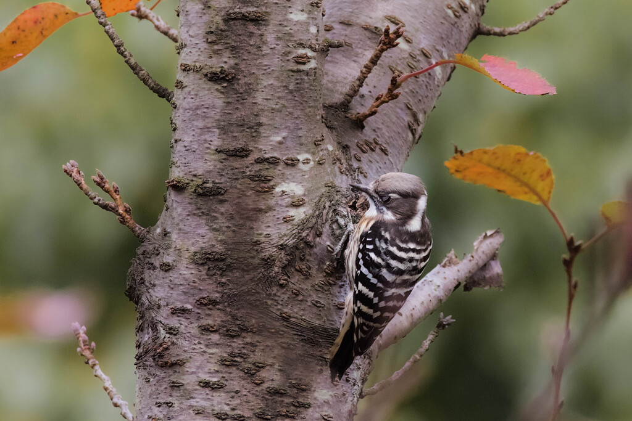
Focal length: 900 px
Judging from the image, the small branch fork at 411,360 is about 67 millimetres long.
The woodpecker at 382,263 is approximately 50 millimetres in width.
The bare branch at 439,288 is roughly 18 millimetres across.
The true length of the woodpecker at 382,263, not its pixel size, is 138 millimetres.
